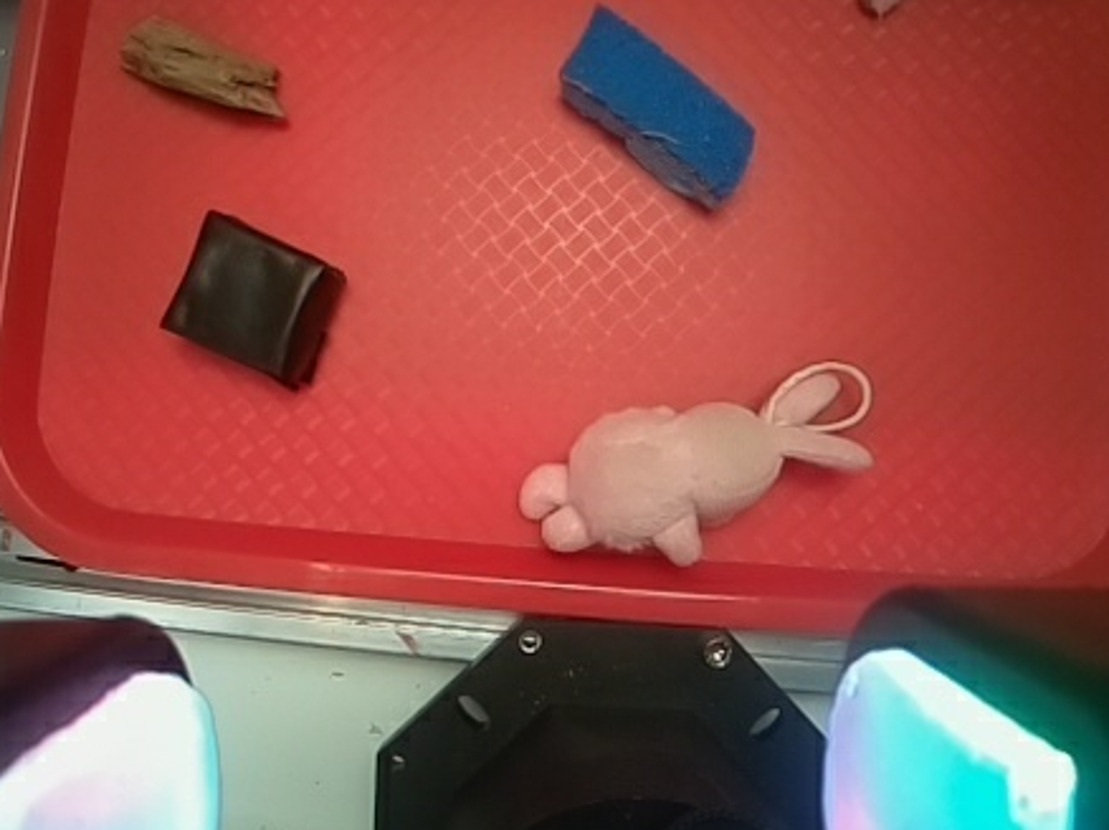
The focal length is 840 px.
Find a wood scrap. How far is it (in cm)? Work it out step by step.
Position in the image: (201, 72)
Opposite edges: (124, 39), (278, 97)
Size in the image = √((278 − 124)² + (97 − 39)²) = 165 px
Physical size ≈ 6.0 cm
Distance = focal length × physical size / size in the image = 840 × 6.0 / 165 = 30.5 cm
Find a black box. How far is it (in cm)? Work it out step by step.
Position in the image: (254, 297)
Opposite edges: (187, 269), (327, 334)
Size in the image = √((327 − 187)² + (334 − 269)²) = 154 px
Physical size ≈ 4.9 cm
Distance = focal length × physical size / size in the image = 840 × 4.9 / 154 = 26.7 cm
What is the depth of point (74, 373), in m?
0.293
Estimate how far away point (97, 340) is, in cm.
29.4
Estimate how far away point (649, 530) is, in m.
0.251
